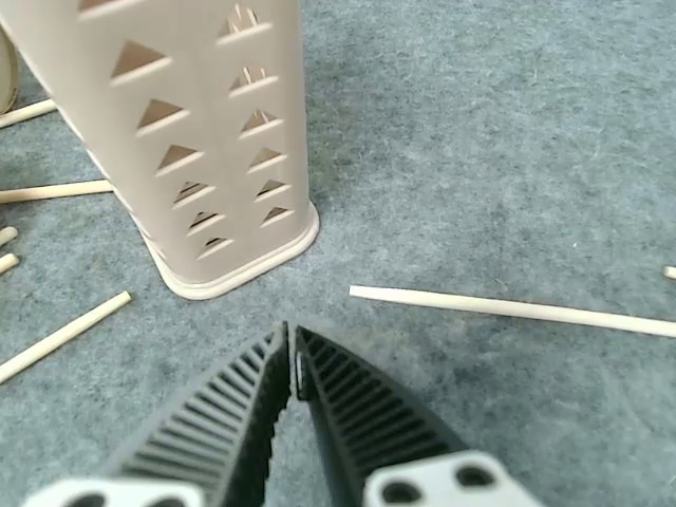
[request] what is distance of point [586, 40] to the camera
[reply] 23.9 cm.
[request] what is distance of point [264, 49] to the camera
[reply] 11.3 cm.
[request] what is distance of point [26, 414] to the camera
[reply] 16.8 cm.
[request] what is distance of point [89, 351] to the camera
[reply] 17.6 cm.
